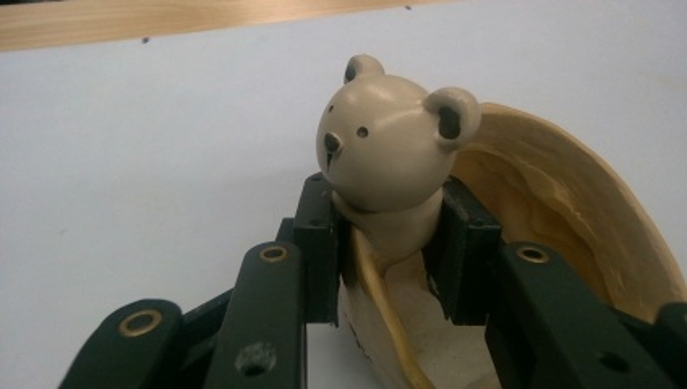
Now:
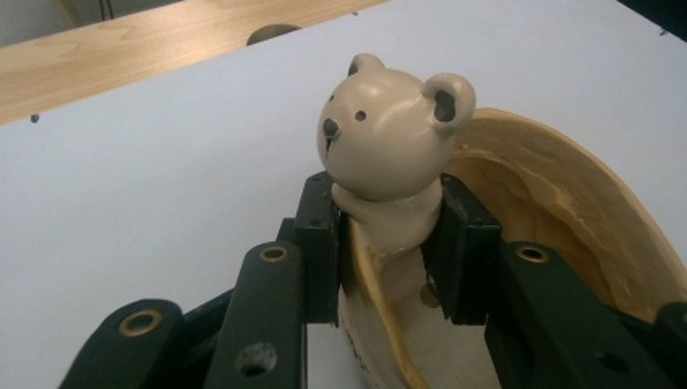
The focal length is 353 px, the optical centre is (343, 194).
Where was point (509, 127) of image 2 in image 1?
moved
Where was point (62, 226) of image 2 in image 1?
[446, 66]
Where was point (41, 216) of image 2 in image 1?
[432, 59]
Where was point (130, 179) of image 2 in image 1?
[476, 52]
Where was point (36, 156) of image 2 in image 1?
[416, 31]
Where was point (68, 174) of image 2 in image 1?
[438, 43]
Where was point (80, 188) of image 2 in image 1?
[448, 51]
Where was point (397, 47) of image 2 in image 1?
[630, 16]
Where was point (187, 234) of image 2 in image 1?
[521, 84]
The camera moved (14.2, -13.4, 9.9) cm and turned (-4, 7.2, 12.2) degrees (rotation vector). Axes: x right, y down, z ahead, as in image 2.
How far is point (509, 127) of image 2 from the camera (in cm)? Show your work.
Same point in image 1: it moved, so can't triangulate
Estimated depth ~ 8.0 cm
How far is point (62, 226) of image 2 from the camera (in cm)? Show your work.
Same point in image 1: (446, 66)
Lens distortion: small
Without the rotation = (446, 66) rotated by (4, -7.2, -12.2) degrees = (370, 26)
Shift in x = 370 - 62 = 308 px
Pixels from centre = 370 - 343 = 27 px
Depth = (focal length * move right - pixels from centre * move ahead) / shift = (353 * 14.2 - 27 * 9.9) / 308 = (5012.6 - 267.3) / 308 = 4745.3 / 308 = 15.4 cm
